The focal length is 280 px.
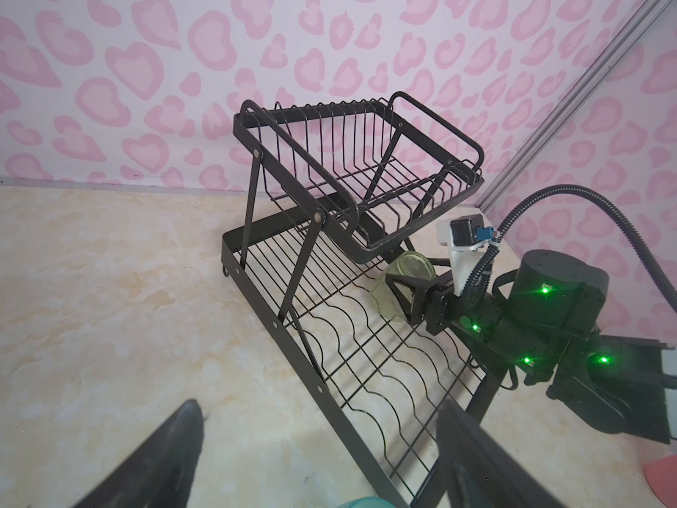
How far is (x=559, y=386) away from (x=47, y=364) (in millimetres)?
561

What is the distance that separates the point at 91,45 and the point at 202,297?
14.34 inches

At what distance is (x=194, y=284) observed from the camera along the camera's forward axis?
43.0 centimetres

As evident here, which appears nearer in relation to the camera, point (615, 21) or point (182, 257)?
point (182, 257)

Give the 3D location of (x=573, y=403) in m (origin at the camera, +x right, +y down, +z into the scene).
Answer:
(0.227, 0.135, 0.292)

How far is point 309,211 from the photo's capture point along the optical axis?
0.848ft

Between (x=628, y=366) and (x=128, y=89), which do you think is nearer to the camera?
(x=628, y=366)

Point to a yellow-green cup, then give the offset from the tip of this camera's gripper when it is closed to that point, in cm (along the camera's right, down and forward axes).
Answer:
[408,266], offset (11.6, -3.1, 36.2)

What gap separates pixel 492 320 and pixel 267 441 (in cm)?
30.3

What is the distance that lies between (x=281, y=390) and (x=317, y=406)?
0.173 ft

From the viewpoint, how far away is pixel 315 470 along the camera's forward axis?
342mm

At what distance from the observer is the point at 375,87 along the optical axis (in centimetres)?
55.3

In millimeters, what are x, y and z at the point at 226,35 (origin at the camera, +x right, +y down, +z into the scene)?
(-170, -308, 416)

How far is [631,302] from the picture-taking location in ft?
2.158

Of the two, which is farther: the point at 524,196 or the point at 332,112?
the point at 524,196

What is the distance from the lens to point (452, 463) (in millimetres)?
87

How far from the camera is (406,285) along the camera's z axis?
16.17 inches

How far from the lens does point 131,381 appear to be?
327mm
